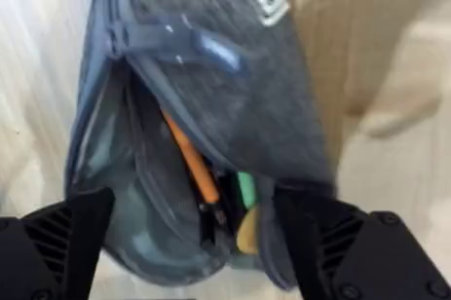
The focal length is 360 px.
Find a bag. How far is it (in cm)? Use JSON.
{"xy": [199, 59], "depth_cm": 17.4}
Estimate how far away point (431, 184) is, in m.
0.22
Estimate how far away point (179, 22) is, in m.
0.17
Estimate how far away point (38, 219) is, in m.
0.15
